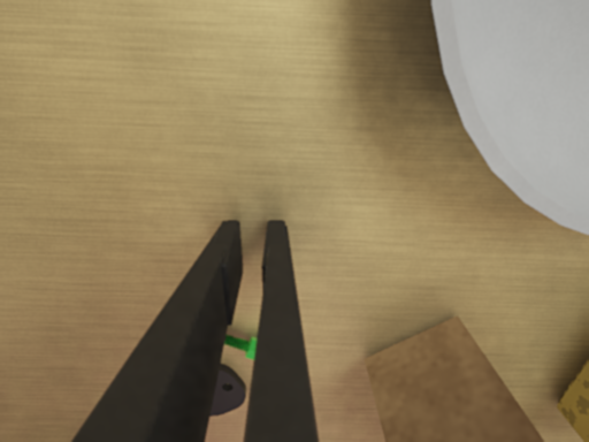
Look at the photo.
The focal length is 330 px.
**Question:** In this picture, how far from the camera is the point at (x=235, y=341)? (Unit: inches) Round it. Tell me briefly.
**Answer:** Looks like 4 inches.

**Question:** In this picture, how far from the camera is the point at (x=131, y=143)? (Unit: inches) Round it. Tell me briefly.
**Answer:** Looks like 3 inches.

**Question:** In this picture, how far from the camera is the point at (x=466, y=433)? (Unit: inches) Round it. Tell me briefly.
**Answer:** Looks like 3 inches.

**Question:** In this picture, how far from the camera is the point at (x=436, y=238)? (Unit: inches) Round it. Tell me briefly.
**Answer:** Looks like 4 inches.

